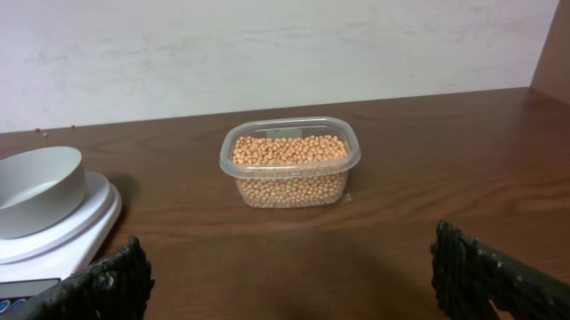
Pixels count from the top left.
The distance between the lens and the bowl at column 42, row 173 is 0.353m.
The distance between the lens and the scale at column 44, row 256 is 0.285m.
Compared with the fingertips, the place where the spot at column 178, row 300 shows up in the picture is lower.
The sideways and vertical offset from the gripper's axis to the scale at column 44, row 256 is 0.237m to the left and 0.136m down.
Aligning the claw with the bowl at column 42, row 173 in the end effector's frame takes 0.298m to the left and 0.093m down.
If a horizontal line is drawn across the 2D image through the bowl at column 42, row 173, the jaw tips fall below it.
